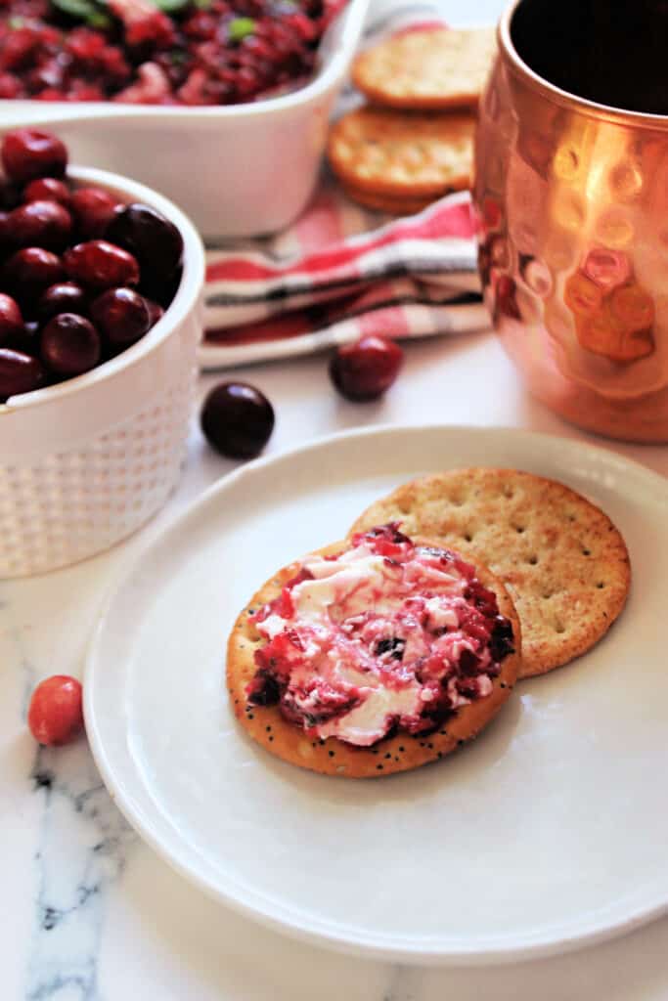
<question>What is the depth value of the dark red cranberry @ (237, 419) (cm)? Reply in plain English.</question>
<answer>About 42.9 cm.</answer>
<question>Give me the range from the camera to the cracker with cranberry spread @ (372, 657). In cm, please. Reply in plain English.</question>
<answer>35.8 cm or so.</answer>
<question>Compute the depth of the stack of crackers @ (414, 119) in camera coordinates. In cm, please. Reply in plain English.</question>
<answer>Close to 51.4 cm.</answer>
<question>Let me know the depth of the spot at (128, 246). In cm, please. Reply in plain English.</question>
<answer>About 40.1 cm.</answer>
